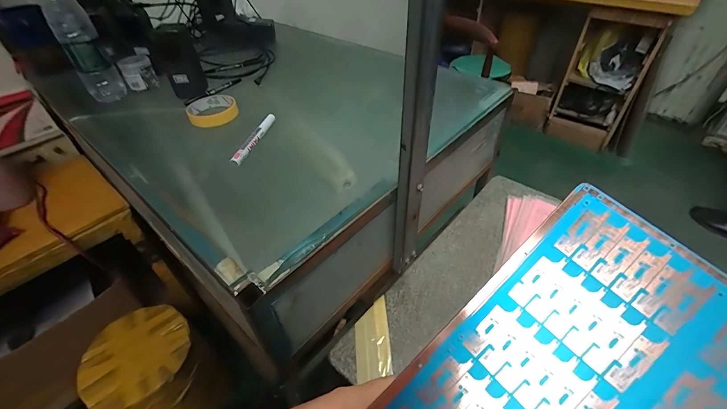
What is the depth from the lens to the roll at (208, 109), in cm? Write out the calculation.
Opposite edges: (188, 118), (236, 103)
True span parallel to the image plane ~ 9.8 cm
Span in pixels = sqrt((236 - 188)**2 + (118 - 103)**2) = 50 px
Focal length ~ 340 px
Depth = focal length * true span / span in pixels = 340 * 9.8 / 50 = 66.6 cm
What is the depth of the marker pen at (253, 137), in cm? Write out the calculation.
Opposite edges: (273, 114), (233, 163)
True span parallel to the image plane ~ 10.6 cm
Span in pixels = sqrt((273 - 233)**2 + (163 - 114)**2) = 63 px
Depth = focal length * true span / span in pixels = 340 * 10.6 / 63 = 57.2 cm
